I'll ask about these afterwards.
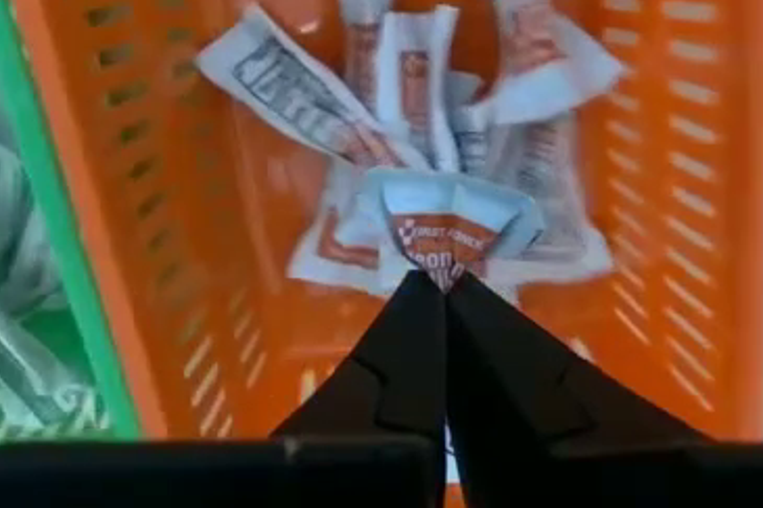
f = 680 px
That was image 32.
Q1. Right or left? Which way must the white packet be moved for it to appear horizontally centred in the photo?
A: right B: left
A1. A

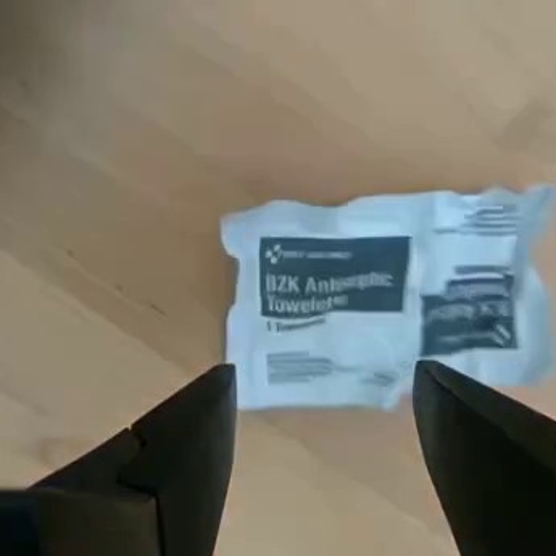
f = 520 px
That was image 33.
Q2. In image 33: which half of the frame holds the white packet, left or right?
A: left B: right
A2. B

